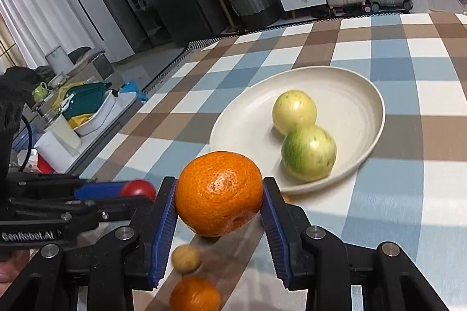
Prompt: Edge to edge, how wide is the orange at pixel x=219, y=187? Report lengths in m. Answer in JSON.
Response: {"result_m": 0.040}

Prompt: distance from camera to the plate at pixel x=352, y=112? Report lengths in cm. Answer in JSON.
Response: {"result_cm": 26.1}

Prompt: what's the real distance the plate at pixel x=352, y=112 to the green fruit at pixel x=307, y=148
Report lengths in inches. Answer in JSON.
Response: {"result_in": 4.2}

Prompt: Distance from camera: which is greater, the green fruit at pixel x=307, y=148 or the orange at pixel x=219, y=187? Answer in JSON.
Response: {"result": "green fruit"}

